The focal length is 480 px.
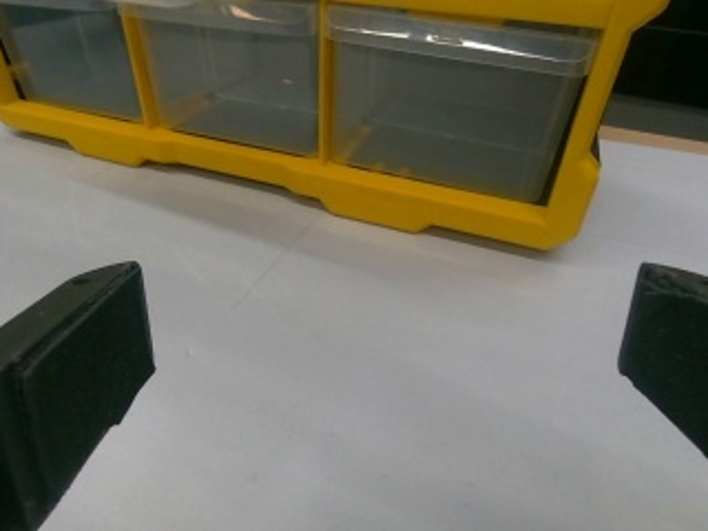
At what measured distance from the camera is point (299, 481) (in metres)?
0.151

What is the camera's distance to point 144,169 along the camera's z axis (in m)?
0.309

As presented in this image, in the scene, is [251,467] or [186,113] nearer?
[251,467]

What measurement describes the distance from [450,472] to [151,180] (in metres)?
0.244

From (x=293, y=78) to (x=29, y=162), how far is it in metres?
0.196

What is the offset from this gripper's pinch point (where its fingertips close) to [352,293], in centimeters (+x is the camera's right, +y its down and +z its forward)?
(-0.7, 0.4, 11.0)

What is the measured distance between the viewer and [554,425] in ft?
0.563

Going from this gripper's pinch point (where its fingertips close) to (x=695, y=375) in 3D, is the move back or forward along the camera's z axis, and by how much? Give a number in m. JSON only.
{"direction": "back", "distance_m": 0.035}

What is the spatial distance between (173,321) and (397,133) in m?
0.141

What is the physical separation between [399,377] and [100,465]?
10.7 centimetres

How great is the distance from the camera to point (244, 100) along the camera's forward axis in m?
0.267

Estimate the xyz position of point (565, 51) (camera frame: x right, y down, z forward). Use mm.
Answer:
(84, -85, 192)

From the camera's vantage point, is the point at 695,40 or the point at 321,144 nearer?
the point at 321,144

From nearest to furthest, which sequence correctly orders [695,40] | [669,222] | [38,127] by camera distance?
[669,222], [38,127], [695,40]

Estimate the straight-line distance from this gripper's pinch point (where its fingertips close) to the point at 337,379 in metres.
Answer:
0.080

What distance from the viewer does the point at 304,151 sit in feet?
0.887

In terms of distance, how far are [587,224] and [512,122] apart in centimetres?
9.2

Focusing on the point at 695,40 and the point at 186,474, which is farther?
the point at 695,40

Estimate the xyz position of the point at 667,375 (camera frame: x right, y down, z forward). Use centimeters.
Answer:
(5.4, 1.9, 8.3)

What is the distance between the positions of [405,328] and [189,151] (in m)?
0.175

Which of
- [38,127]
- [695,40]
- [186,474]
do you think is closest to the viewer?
[186,474]

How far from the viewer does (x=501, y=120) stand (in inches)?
8.77

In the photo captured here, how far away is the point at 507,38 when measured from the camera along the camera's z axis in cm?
19.8

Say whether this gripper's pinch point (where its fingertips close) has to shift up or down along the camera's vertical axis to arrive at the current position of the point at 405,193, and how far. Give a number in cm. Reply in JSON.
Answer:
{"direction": "up", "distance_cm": 4.5}

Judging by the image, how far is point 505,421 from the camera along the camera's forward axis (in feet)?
0.565

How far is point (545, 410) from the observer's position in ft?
0.579

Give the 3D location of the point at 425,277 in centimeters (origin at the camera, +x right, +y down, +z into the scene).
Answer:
(3.5, 0.6, 23.3)
